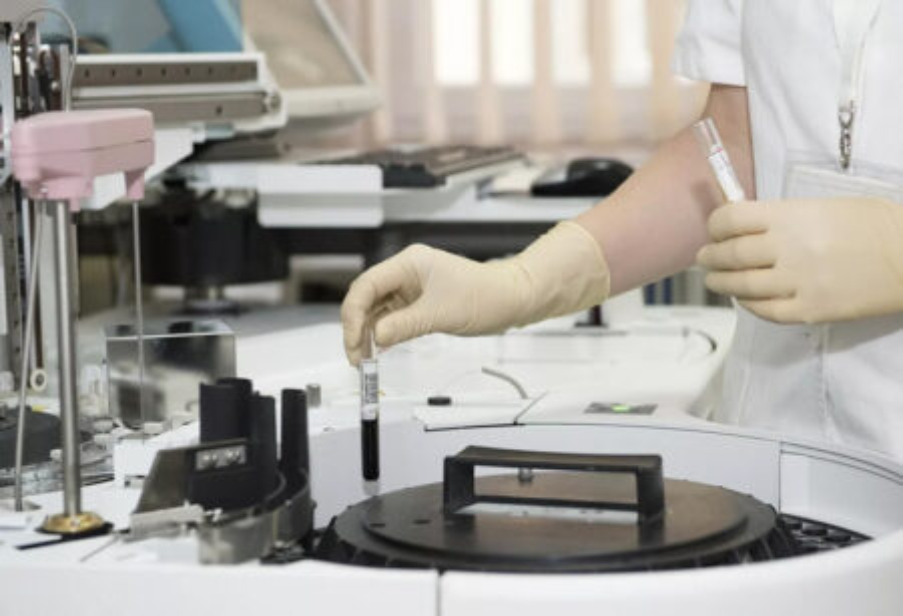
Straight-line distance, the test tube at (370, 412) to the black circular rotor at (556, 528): 0.24 m.
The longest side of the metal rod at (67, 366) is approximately 0.20 m.
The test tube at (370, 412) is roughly 0.01 m across.
